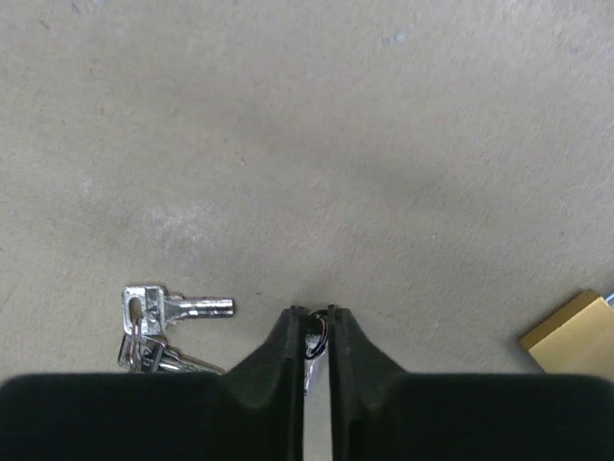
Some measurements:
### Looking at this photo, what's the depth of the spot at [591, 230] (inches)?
Around 5.4 in

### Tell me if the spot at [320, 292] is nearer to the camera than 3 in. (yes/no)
No

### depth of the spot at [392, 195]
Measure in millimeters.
Around 140 mm

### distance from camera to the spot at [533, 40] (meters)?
Around 0.124 m

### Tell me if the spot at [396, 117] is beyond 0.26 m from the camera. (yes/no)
No

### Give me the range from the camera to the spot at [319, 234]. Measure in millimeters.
Around 145 mm

